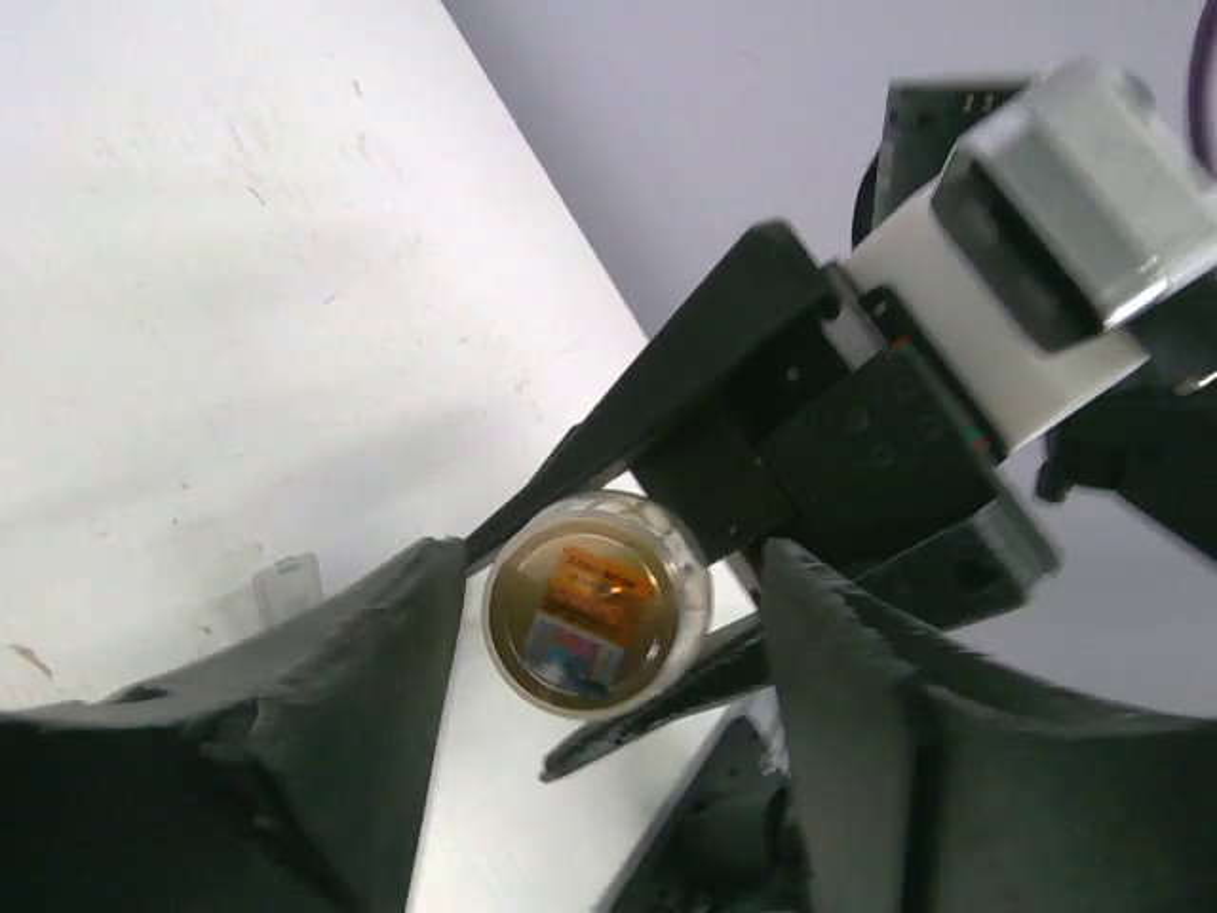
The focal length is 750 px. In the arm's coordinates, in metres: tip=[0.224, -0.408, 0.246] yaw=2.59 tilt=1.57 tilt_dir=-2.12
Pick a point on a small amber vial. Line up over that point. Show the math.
Small amber vial: pixel (598, 590)
Spot straight below the gripper: (609, 554)
Error right in the picture ≈ -0.002 m
Error up in the picture ≈ -0.010 m
Picture right, in the arm's axes = (cos(yaw), sin(yaw)) = (cos(2.59), sin(2.59)) = (-0.852, 0.524)
Picture up, in the arm's axes = (-sin(yaw), cos(yaw)) = (-0.524, -0.852)
Move = error right × picture right + error up × picture up = -0.002 × (-0.852, 0.524) + (-0.010) × (-0.524, -0.852) = (0.007, 0.007) m
Target = tip + move = (0.224, -0.408) + (0.007, 0.007) = (0.231, -0.401) m
Distance to move = √(0.007² + 0.007²) = 0.010 m
Lined up before moving (within 0.02 m)? 0.010 < 0.02, so yes
